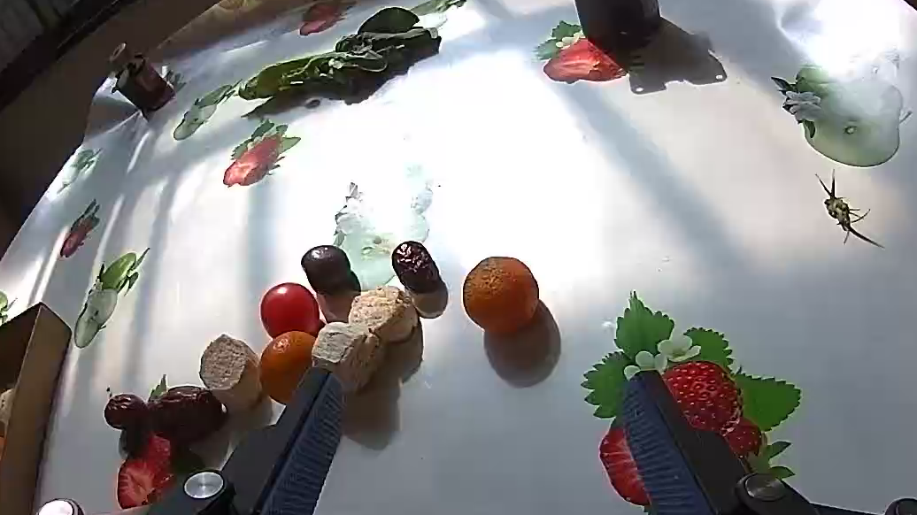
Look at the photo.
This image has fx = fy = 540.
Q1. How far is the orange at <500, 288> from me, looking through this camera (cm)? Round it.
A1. 21 cm.

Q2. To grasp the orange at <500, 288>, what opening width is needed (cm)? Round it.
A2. 3 cm.

